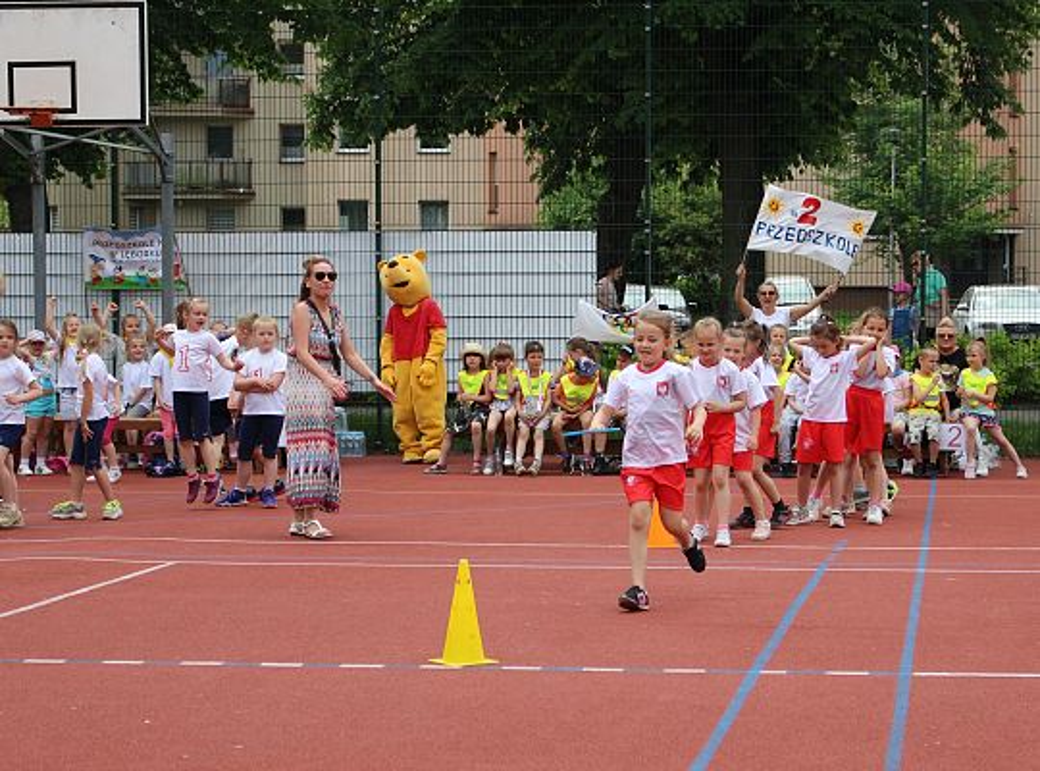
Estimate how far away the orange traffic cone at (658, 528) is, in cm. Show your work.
Endpoints: (653, 503), (675, 547)
Actual size ≈ 36.5 cm
Size in pixels = sqrt((675 - 653)^2 + (547 - 503)^2) = 49 px
Focal length ≈ 1960 px
Distance from the camera = focal length * actual size / size in pixels = 1960 * 36.5 / 49 = 1460.0 cm
